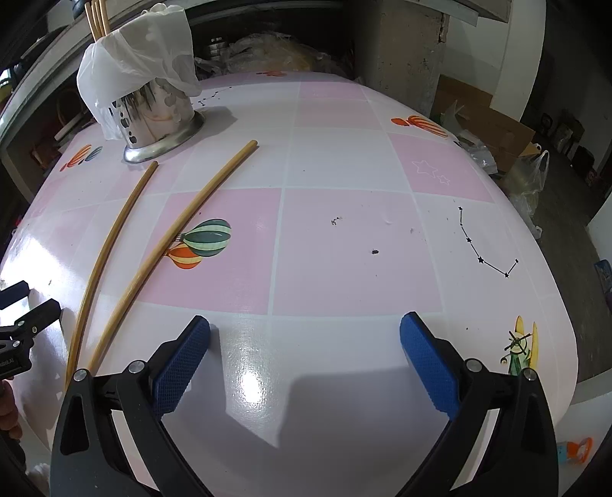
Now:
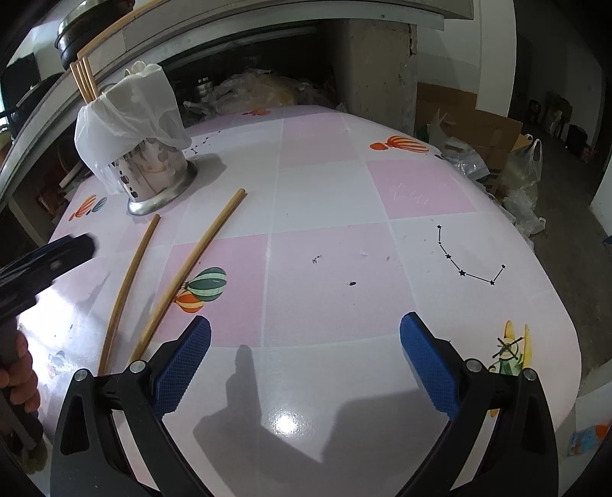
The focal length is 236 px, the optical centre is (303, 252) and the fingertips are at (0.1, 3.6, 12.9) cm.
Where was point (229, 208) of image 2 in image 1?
[238, 158]
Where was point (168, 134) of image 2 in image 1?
[179, 77]
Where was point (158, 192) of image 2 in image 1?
[159, 138]
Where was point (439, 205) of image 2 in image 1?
[459, 189]
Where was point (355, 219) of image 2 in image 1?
[377, 186]
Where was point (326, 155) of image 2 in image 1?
[346, 121]
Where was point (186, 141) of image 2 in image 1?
[196, 88]
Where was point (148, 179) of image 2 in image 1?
[150, 125]
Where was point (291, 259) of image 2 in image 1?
[307, 217]
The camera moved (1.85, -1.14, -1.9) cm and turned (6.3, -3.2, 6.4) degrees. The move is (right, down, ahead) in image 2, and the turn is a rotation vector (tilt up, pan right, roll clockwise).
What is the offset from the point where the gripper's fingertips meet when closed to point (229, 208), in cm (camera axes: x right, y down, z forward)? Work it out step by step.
In image 1: (238, 158)
Lens distortion: too large to triangulate
Depth ≈ 21.8 cm
Right of the camera ≈ -7.1 cm
Down from the camera ≈ -4.3 cm
From the fingertips = (right, down, depth) - fingertips = (-7.1, -4.3, 21.8) - (0.1, 3.6, 12.9) = (-7.2, -7.9, 8.9) cm
Would closing now pinch that exact spot? no
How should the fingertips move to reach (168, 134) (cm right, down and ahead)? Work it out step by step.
In image 1: (179, 77)
Lens distortion: too large to triangulate
Depth ≈ 21.6 cm
Right of the camera ≈ -15.8 cm
Down from the camera ≈ -13.8 cm
From the fingertips = (right, down, depth) - fingertips = (-15.8, -13.8, 21.6) - (0.1, 3.6, 12.9) = (-15.9, -17.4, 8.7) cm
Would closing now pinch that exact spot? no
